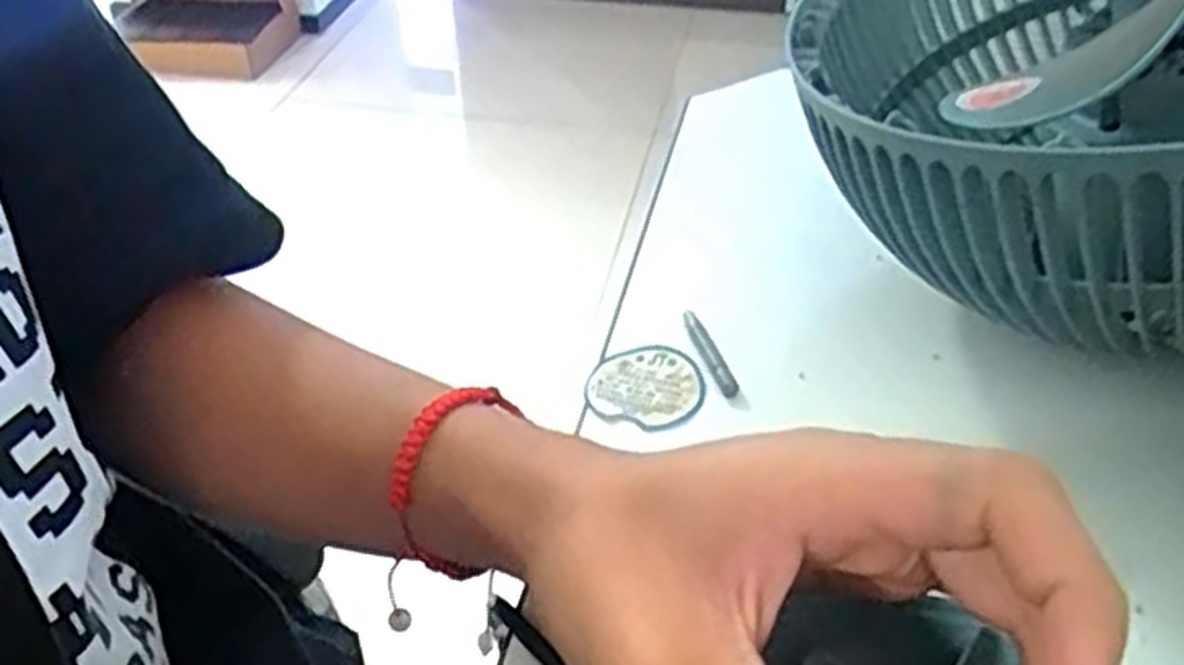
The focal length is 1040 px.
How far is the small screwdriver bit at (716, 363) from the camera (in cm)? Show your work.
Endpoints: (684, 310), (738, 404)
Actual span ≈ 4.1 cm
Span in pixels = √((738 − 684)² + (404 − 310)²) = 108 px
Depth = focal length × actual span ÷ span in pixels = 1040 × 4.1 ÷ 108 = 39.5 cm
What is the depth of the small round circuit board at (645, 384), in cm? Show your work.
Endpoints: (584, 390), (705, 390)
Actual span ≈ 4.5 cm
Span in pixels = 705 − 584 = 121 px
Depth = focal length × actual span ÷ span in pixels = 1040 × 4.5 ÷ 121 = 38.7 cm
